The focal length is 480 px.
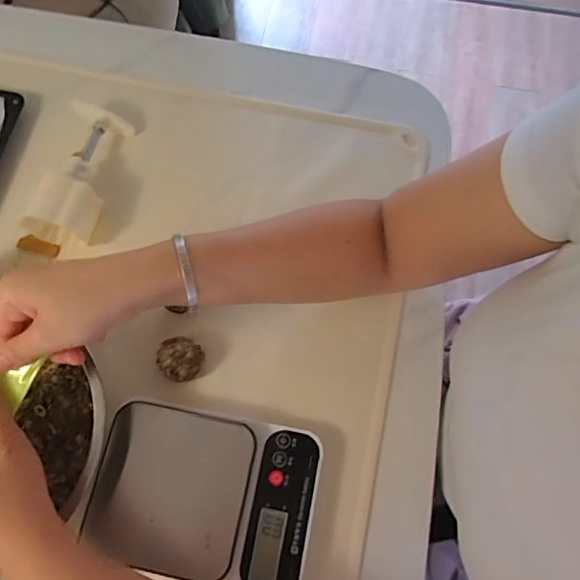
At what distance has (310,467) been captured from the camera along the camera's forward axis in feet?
1.32

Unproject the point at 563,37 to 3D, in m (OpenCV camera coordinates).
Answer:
(0.773, -0.715, 1.362)

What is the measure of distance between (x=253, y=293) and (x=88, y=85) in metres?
0.34

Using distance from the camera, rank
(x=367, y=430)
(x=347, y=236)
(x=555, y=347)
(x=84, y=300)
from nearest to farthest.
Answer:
1. (x=555, y=347)
2. (x=84, y=300)
3. (x=347, y=236)
4. (x=367, y=430)

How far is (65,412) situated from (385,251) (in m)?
0.29

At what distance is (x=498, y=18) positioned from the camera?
1.29 meters

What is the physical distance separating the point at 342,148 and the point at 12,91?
36.7 centimetres

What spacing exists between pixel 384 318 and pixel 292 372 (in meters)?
0.10

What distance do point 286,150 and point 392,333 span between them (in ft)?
0.74

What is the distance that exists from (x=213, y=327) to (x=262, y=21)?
4.141 feet

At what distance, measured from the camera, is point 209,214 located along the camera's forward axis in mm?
501

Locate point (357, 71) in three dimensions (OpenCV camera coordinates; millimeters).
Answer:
(76, -244, 538)

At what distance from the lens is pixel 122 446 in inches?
15.34

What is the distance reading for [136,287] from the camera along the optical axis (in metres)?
0.33

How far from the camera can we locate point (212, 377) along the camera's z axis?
44.4 cm

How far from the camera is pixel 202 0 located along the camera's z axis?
49.90 inches

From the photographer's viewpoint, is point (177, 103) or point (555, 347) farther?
point (177, 103)

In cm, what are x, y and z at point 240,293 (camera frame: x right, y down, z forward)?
(-3.9, 0.3, 37.6)

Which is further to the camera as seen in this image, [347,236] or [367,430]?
[367,430]

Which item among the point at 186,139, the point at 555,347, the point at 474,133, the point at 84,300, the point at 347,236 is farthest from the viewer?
the point at 474,133

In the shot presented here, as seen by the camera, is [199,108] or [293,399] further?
[199,108]

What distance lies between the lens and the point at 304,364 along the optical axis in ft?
1.48

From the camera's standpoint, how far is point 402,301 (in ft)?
1.46
